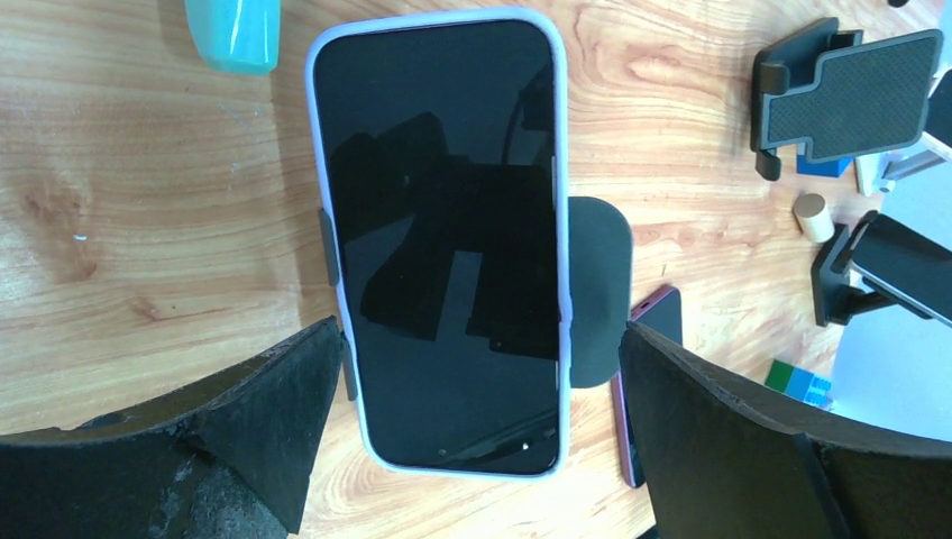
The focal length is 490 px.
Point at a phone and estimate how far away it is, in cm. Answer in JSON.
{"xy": [438, 84], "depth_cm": 13.4}
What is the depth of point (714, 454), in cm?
9.1
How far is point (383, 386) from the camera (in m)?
0.17
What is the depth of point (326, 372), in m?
0.14
